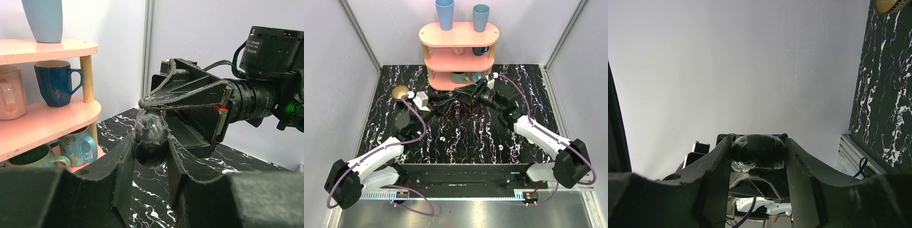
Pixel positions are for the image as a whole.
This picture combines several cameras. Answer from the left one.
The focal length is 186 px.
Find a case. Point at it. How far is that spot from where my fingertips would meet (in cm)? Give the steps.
Where the fingertips would meet: pixel (150, 139), depth ~ 14.9 cm
Case: pixel (151, 135), depth ~ 12.0 cm
Forward = object depth - fingertip depth = 12.0 - 14.9 = -2.9 cm
Right of the fingertips ~ 0.1 cm
Down from the fingertips ~ -0.6 cm
Distance = sqrt(forward**2 + right**2 + down**2) = sqrt((-2.9)**2 + 0.1**2 + (-0.6)**2) = 3.0 cm
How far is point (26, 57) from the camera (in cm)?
30.5
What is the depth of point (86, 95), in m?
0.526
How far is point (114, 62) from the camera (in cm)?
77.7
